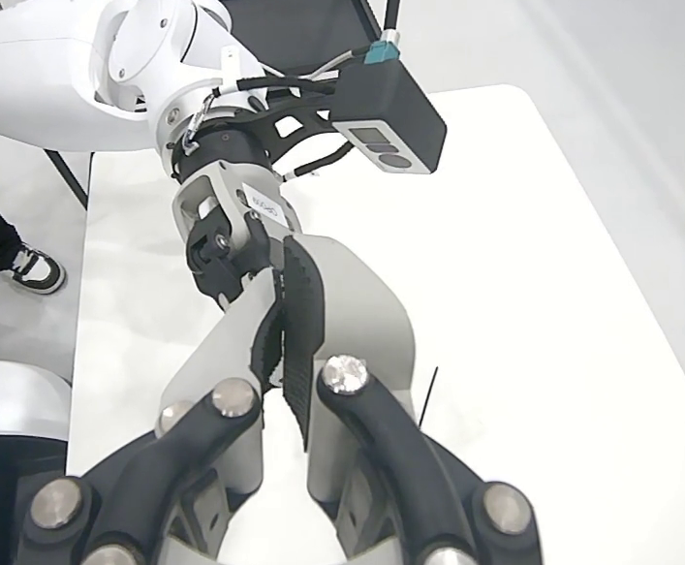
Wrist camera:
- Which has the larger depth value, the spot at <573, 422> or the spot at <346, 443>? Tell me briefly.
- The spot at <573, 422>, I'd say.
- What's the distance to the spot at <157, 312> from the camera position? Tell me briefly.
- Looks like 47.9 cm.
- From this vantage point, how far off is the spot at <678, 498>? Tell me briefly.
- Its depth is about 42.3 cm.
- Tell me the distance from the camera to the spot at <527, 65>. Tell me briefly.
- I'd say 132.4 cm.
